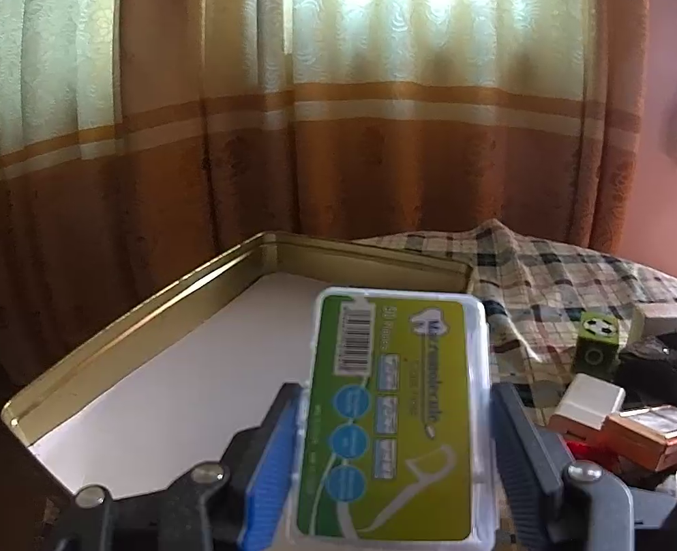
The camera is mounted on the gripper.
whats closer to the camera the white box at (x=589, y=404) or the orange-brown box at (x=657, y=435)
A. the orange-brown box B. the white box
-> A. the orange-brown box
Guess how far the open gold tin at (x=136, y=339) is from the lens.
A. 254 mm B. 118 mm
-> A. 254 mm
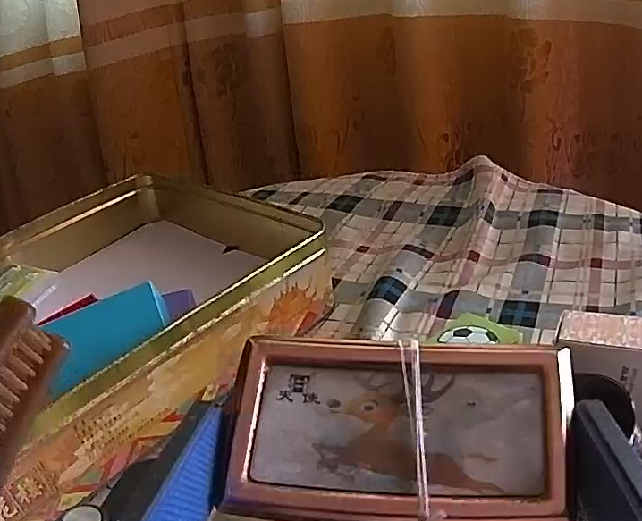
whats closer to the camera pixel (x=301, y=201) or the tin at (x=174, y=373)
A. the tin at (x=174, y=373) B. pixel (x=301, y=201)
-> A. the tin at (x=174, y=373)
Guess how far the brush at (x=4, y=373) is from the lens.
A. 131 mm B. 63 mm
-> A. 131 mm
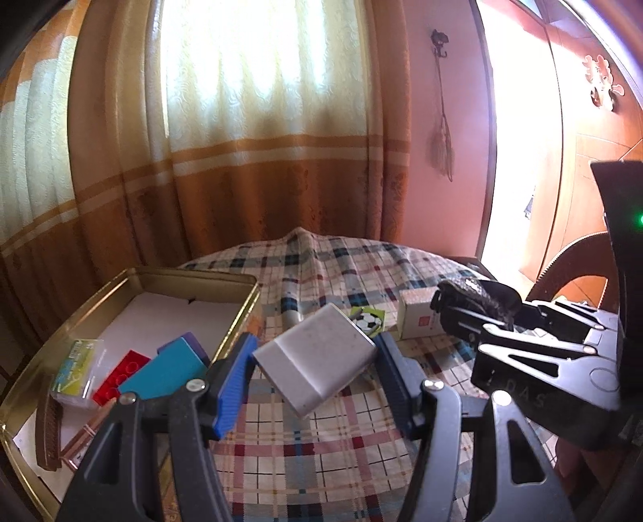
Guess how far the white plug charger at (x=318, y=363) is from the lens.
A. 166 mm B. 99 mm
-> B. 99 mm
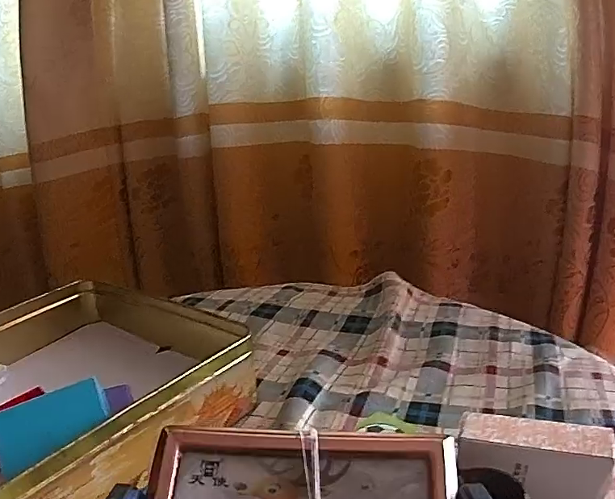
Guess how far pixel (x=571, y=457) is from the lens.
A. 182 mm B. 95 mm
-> A. 182 mm
